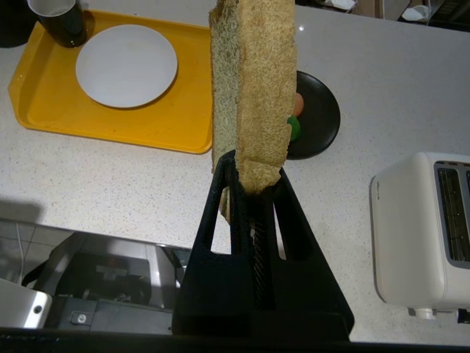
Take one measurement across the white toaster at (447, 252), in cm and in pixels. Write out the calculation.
True size ≈ 21.5 cm
Edges: (435, 152), (454, 310)
Size in the image = √((454 − 435)² + (310 − 152)²) = 159 px
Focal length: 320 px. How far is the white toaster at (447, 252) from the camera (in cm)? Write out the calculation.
Depth = focal length × true size ÷ size in the image = 320 × 21.5 ÷ 159 = 43.3 cm
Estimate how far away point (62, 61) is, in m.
0.660
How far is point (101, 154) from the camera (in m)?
0.601
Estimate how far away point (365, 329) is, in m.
0.526
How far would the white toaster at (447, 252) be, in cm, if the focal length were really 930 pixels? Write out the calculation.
Depth = focal length × true size ÷ size in the image = 930 × 21.5 ÷ 159 = 125.8 cm
